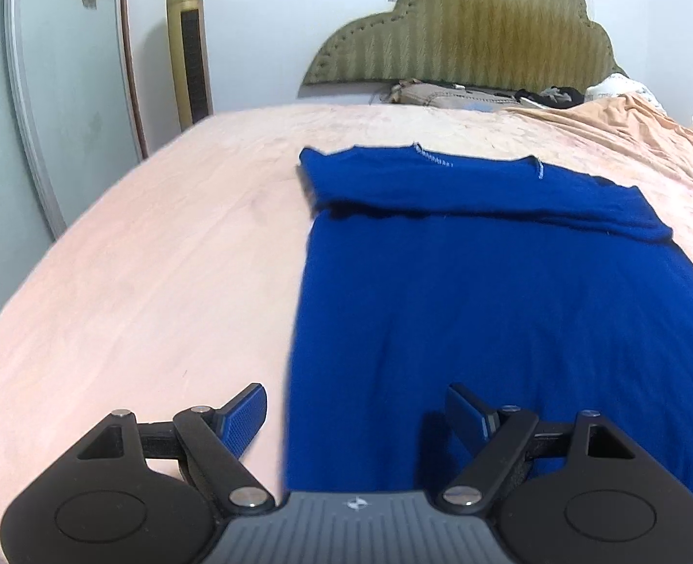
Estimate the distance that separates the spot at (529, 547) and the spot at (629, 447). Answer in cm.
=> 4.6 cm
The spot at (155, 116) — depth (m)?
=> 1.325 m
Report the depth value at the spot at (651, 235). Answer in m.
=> 0.307 m
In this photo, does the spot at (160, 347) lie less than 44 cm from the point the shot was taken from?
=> yep
